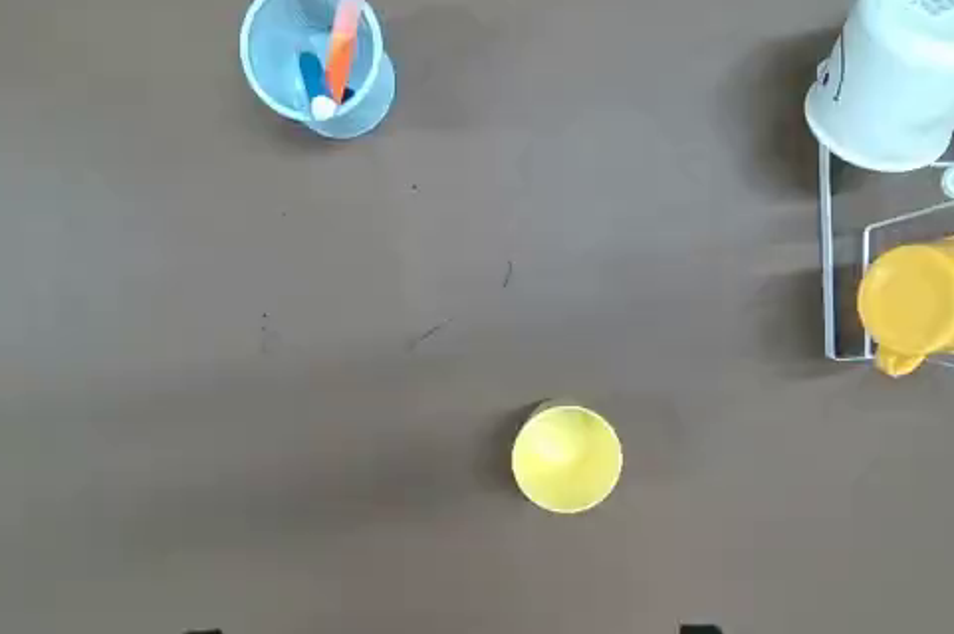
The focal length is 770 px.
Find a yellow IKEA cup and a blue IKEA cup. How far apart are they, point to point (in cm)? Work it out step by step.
Yellow IKEA cup: pixel (568, 452), depth ≈ 54.2 cm
Blue IKEA cup: pixel (290, 12), depth ≈ 50.6 cm
Gap in the image plane ≈ 35.0 cm
Depth gap = 54.2 − 50.6 = 3.6 cm
Distance = √(gap in the image plane² + depth gap²) = √(35.0² + 3.6²) = 35.2 cm
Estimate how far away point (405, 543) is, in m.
0.632
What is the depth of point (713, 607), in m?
0.635
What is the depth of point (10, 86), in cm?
57.9
